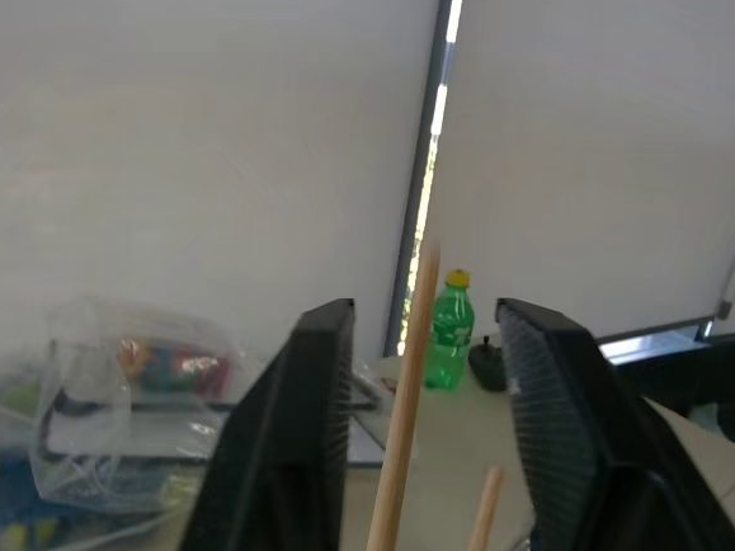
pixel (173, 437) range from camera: 39.9 centimeters
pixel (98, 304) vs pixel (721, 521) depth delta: 45.0 centimeters
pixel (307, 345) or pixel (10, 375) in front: pixel (307, 345)
